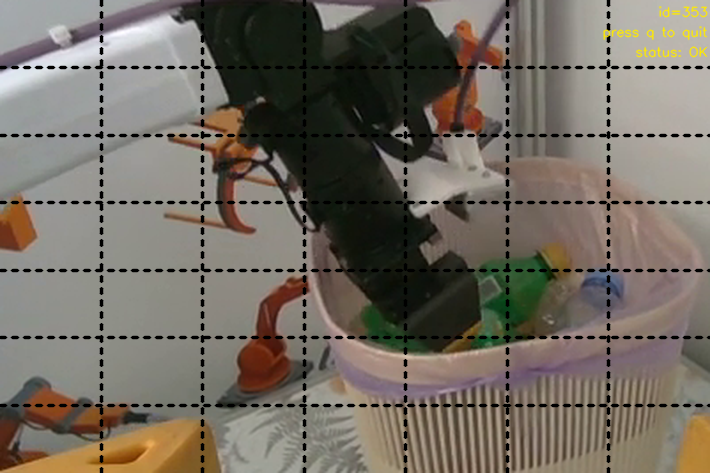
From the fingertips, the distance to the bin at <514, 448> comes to 13.7in.
